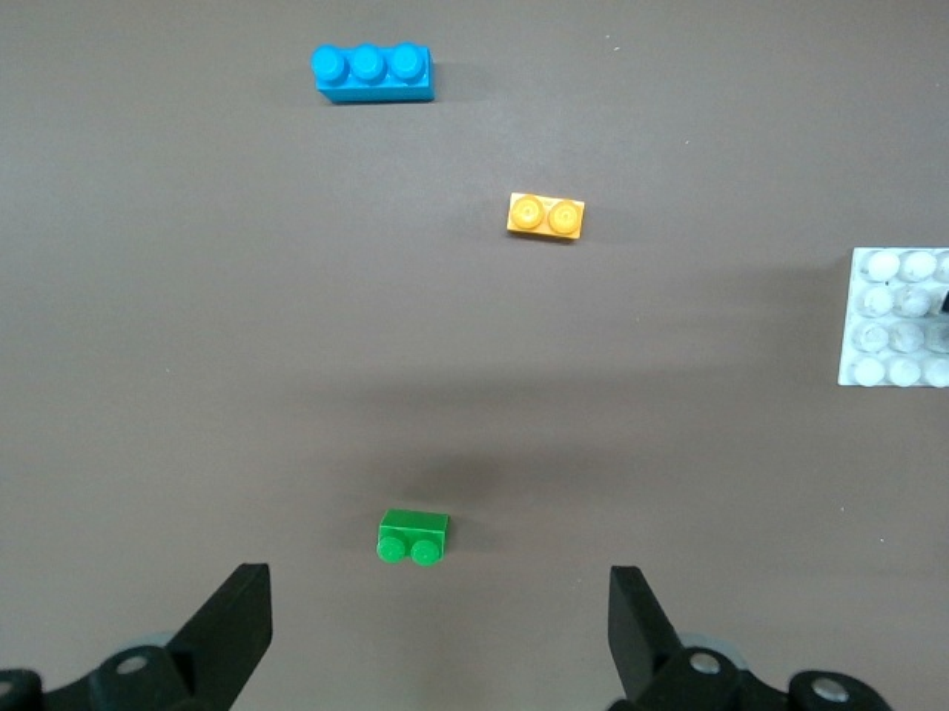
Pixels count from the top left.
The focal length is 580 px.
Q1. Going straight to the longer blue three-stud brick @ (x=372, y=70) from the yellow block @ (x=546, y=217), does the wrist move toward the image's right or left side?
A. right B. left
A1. B

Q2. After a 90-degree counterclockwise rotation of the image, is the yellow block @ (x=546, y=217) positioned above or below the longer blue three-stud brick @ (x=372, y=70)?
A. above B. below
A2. A

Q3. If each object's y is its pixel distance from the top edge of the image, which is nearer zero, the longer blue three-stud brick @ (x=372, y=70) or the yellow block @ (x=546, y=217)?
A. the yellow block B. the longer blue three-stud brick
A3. B

